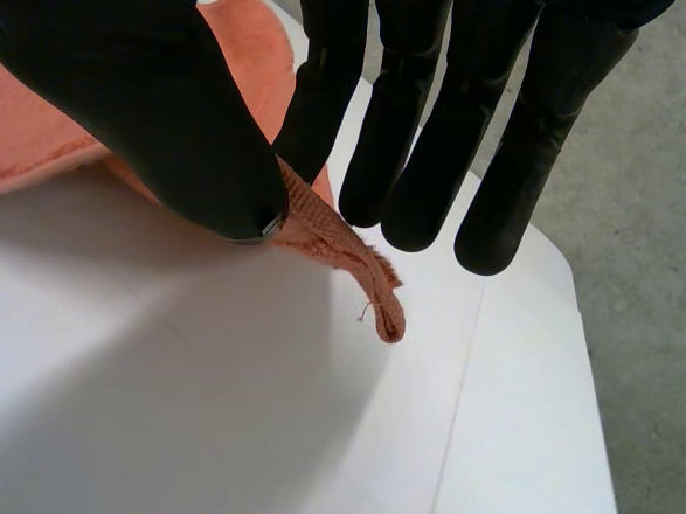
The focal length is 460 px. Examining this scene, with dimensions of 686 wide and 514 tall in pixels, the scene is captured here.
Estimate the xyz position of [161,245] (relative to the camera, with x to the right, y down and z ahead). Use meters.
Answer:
(-0.084, -0.005, 0.215)

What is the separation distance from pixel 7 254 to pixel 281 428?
0.123 metres

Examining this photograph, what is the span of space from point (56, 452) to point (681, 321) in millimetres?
747

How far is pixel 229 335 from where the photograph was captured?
203 mm

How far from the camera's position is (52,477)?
13.2 cm

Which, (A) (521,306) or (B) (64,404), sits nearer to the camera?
(B) (64,404)

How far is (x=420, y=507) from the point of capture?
7.85 inches

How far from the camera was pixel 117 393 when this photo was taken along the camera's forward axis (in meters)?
0.158

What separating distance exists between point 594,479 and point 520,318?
5.36 inches

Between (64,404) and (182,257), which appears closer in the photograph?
(64,404)

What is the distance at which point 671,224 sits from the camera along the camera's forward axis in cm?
59.1

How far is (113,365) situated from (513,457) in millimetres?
216

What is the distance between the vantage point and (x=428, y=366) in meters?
0.271

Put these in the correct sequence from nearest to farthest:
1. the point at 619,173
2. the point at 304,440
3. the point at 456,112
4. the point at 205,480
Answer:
1. the point at 456,112
2. the point at 205,480
3. the point at 304,440
4. the point at 619,173

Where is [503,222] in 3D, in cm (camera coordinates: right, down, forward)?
(4.1, -0.9, 11.6)

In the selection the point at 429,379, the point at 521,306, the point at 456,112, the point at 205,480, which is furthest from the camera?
the point at 521,306

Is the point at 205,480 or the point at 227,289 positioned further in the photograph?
the point at 227,289

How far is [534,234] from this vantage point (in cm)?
62.7

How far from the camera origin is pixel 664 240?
0.601m

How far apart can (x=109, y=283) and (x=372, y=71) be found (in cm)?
55.4

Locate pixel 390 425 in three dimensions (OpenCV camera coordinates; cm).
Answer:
(2.3, 8.2, 22.2)

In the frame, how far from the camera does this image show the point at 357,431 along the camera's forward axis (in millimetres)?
207

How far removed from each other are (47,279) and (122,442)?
69mm
